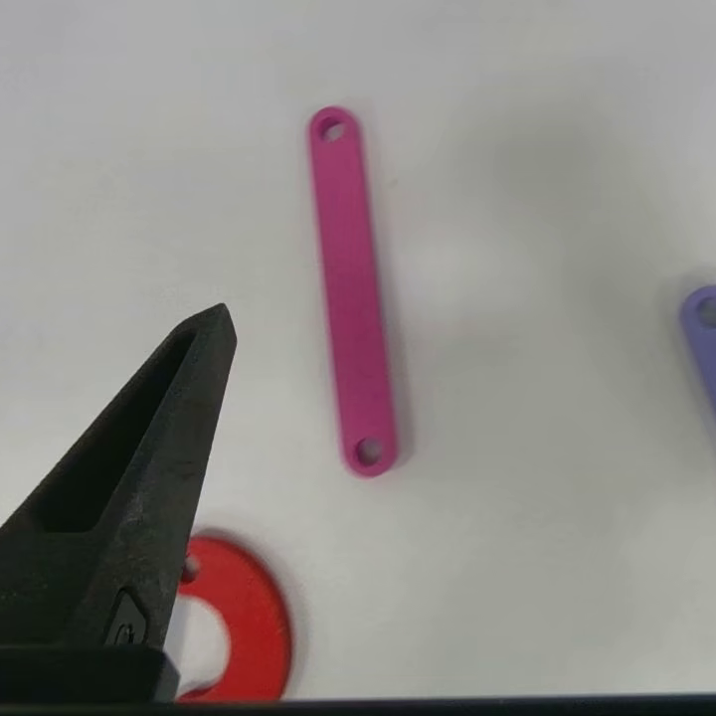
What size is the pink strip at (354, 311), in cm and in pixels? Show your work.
Physical span ≈ 13.7 cm
Edge pixels: (333, 106), (372, 475)
Span in pixels = √((372 − 333)² + (475 − 106)²) = 371 px
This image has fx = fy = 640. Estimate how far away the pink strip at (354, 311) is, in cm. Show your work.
Depth = focal length × physical span / span in pixels = 640 × 13.7 / 371 = 23.6 cm
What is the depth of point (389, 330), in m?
0.226
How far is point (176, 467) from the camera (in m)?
0.092
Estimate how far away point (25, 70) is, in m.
0.280
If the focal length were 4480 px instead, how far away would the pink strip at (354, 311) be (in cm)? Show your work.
Depth = focal length × physical span / span in pixels = 4480 × 13.7 / 371 = 165.4 cm
